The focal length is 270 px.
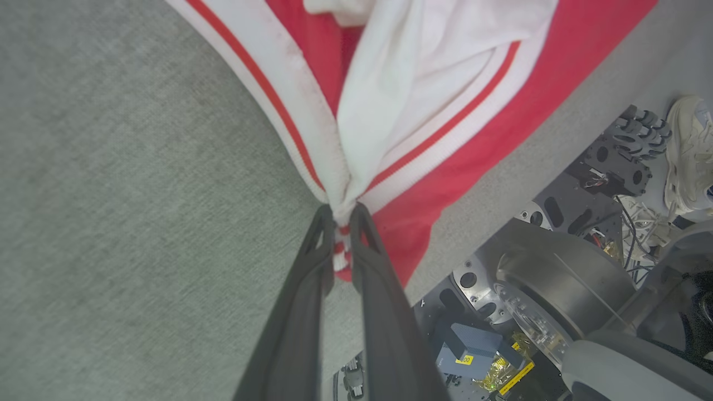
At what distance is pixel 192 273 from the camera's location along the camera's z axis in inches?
4.68

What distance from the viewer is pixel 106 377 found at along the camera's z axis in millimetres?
122

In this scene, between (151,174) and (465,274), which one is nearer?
(151,174)

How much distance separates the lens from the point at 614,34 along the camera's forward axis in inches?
5.82

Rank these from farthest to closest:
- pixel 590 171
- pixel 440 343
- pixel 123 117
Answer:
pixel 590 171 → pixel 440 343 → pixel 123 117

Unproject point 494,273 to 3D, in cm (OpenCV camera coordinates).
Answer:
(22.0, 13.2, 43.1)

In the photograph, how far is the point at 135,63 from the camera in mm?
92

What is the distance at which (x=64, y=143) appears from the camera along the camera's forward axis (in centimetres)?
9.3

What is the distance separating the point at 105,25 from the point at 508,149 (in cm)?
18.4

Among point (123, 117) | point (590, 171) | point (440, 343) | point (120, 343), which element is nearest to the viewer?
point (123, 117)

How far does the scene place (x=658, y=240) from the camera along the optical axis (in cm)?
55.0

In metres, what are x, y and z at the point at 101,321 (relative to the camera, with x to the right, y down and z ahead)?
(-0.113, 0.058, 0.114)

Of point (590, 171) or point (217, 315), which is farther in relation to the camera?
point (590, 171)

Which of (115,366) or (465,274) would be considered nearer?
(115,366)

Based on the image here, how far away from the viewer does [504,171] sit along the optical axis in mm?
165

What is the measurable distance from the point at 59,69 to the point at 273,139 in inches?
2.97

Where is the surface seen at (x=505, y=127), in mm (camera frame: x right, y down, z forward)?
(78, -33, 141)

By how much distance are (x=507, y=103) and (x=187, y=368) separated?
20.8cm

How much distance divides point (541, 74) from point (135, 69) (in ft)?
0.59

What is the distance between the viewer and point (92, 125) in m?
0.09

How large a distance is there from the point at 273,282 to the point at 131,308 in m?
0.06

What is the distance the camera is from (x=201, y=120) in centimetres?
10.3

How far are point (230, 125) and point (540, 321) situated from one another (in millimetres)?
422
